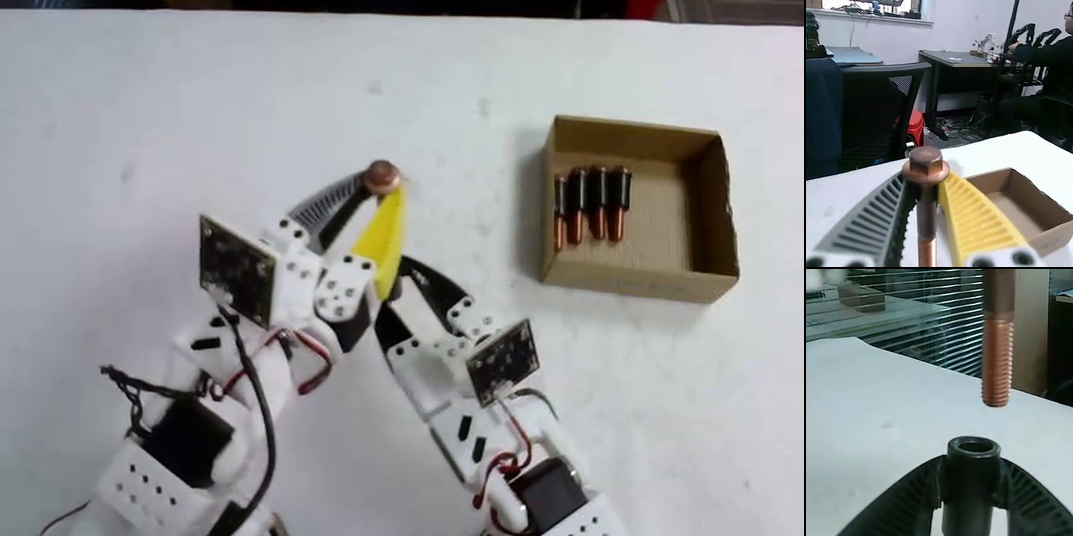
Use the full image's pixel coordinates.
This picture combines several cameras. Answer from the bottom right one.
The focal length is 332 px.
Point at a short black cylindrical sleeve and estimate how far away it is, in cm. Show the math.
Location: (972, 495)
Edge pixels: (947, 489), (992, 493)
Apparent span = √((992 - 947)² + (493 - 489)²) = 45 px
Physical span ≈ 1.6 cm
Distance from the camera = focal length × physical span / apparent span = 332 × 1.6 / 45 = 11.8 cm
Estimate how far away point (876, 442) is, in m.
0.381
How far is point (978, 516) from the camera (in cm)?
11.4
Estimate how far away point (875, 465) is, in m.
0.344
